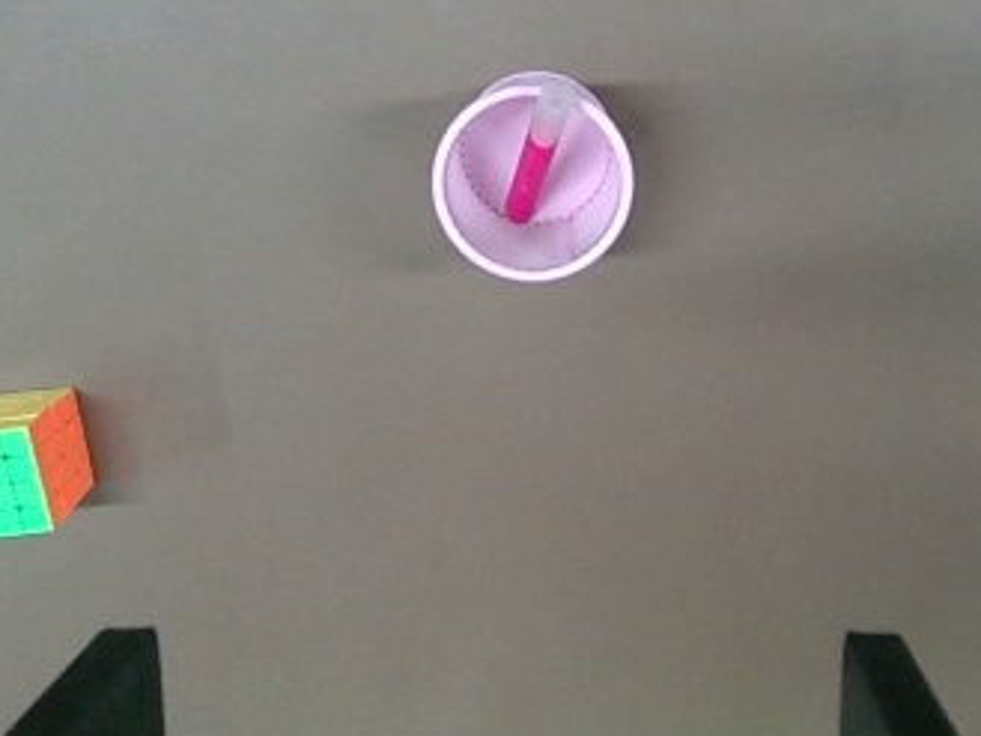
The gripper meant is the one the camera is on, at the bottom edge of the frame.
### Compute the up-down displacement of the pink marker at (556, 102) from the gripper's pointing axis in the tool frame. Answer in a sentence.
Relative to where the jaws point in the wrist view, the pink marker at (556, 102) is 4.1 inches up.

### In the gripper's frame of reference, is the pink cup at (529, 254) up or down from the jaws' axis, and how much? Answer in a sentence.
In the wrist view, the vertical jog that puts the tool tip in line with the pink cup at (529, 254) is 1.3 inches up.

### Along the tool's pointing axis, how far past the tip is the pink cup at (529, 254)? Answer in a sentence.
Measured along the approach axis, the fingertips are short of the pink cup at (529, 254) by 16.0 inches.

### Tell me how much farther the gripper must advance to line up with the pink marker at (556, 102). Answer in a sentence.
The forward distance from the fingertips along the approach axis to the pink marker at (556, 102) is 13.8 inches.

